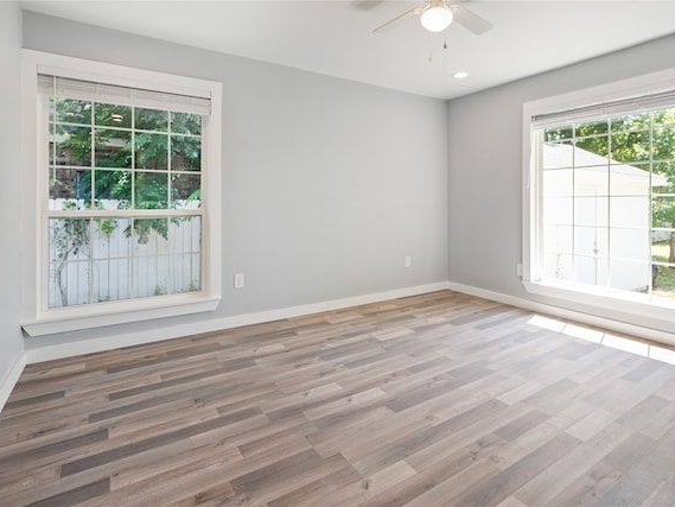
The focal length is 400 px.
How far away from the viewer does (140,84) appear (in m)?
3.20

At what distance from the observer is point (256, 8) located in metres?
2.77

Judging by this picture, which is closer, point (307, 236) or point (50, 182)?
point (50, 182)

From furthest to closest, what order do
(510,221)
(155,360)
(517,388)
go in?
(510,221) → (155,360) → (517,388)

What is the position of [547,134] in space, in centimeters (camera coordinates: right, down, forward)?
(225, -127, 419)

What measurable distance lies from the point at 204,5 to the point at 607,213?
12.6 feet

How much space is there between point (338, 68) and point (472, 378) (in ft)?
10.2

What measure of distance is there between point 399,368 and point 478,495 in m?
1.25

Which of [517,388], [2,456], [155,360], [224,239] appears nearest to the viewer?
[2,456]

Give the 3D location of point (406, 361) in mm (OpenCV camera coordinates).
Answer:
(513, 802, 2931)

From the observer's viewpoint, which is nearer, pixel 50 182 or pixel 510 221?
pixel 50 182

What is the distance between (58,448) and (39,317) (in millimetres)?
1374

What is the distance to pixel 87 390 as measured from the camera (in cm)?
253

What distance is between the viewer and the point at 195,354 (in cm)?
311

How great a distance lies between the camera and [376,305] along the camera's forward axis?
4.51 meters

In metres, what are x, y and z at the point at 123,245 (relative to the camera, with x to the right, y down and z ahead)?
(-1.77, -0.07, 3.34)

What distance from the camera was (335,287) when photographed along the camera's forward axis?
4.37 metres

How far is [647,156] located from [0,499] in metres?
4.74

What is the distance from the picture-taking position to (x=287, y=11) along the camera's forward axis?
2786 mm

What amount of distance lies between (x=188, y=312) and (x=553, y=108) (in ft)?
13.1

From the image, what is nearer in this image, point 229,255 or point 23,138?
point 23,138

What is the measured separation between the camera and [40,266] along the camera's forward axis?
295cm

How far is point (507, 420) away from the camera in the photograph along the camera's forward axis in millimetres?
2112
